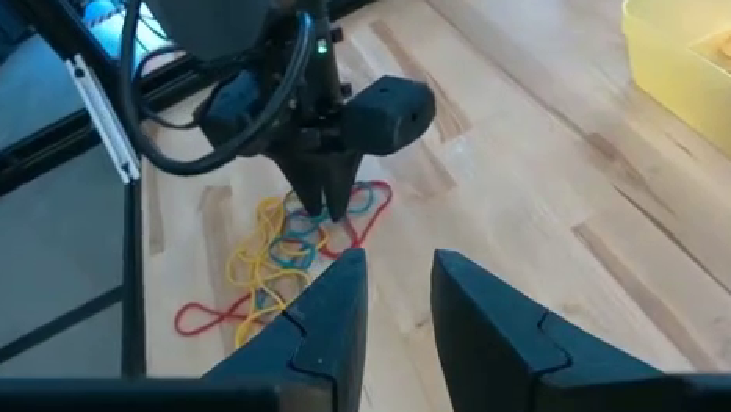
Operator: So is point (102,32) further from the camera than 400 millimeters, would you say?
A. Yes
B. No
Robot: A.
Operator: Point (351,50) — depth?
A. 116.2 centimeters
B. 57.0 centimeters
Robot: B.
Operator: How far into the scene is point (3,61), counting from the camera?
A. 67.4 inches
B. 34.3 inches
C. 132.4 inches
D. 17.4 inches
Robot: C.
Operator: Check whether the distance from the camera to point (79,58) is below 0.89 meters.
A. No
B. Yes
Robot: B.
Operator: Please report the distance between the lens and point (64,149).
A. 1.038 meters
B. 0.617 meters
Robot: B.
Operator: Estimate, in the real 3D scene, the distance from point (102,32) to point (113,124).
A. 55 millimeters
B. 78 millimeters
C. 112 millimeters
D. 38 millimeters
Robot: C.
